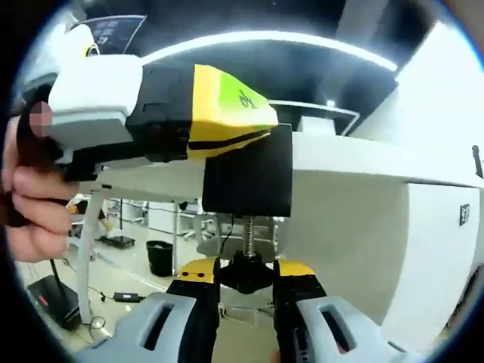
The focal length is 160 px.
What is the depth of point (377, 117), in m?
2.141
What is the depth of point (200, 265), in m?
0.089
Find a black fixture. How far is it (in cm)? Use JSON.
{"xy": [249, 180], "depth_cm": 8.4}
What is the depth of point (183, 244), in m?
2.278
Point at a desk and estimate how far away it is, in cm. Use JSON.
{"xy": [355, 159], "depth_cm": 8.3}
